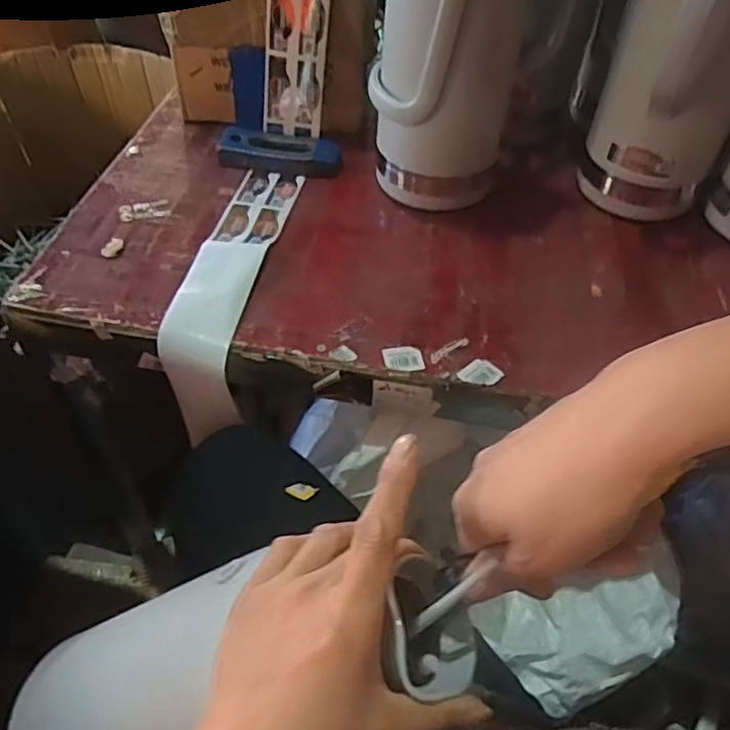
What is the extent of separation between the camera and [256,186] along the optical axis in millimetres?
719

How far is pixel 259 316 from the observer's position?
0.585 meters

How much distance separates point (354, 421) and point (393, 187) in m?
0.269

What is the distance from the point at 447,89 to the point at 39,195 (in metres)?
1.001

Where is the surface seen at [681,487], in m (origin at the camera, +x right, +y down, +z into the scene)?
(0.514, 0.199, 1.040)

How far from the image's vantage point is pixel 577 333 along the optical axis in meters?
0.584

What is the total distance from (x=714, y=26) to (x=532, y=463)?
0.490 m

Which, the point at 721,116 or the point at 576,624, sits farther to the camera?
the point at 576,624

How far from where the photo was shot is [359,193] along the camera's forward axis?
739 mm

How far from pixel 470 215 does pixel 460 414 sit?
24.7cm

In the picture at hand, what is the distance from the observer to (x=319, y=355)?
55.9cm

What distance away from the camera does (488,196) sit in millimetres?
722

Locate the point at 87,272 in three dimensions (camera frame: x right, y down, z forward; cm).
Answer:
(-26.7, -8.9, 61.5)

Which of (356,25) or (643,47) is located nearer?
(643,47)

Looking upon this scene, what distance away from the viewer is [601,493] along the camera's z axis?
241 millimetres

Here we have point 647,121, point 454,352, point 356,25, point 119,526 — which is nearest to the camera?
point 454,352

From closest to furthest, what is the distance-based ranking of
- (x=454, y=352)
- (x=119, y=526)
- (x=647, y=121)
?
1. (x=454, y=352)
2. (x=647, y=121)
3. (x=119, y=526)

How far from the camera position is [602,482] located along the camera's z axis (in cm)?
24.0

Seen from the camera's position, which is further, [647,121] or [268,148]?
[268,148]

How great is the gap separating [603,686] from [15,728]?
0.498m

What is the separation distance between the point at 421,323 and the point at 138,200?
34.2 cm

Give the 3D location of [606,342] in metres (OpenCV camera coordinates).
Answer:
(0.217, -0.020, 0.575)

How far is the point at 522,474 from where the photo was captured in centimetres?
26.2
